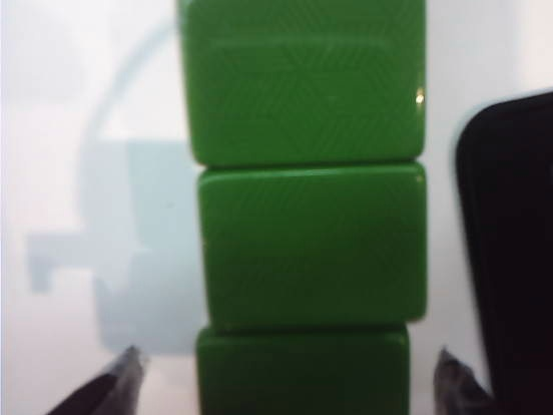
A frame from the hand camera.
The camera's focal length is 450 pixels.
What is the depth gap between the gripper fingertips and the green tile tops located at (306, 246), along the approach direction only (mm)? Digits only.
7
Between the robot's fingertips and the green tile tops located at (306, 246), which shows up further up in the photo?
the green tile tops located at (306, 246)
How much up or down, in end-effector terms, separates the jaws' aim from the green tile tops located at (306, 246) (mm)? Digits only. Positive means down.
-26
